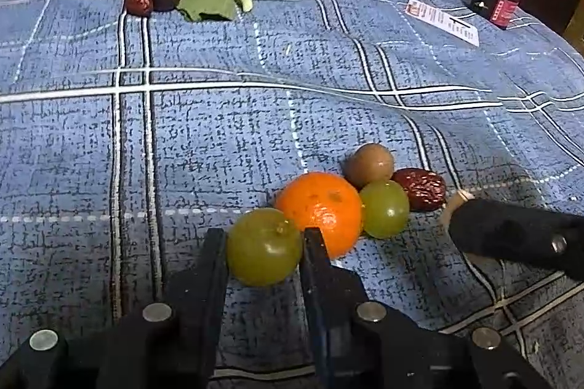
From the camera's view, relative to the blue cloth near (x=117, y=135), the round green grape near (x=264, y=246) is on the right.
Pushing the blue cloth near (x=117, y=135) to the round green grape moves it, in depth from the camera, closer
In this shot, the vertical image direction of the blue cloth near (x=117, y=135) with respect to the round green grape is up.
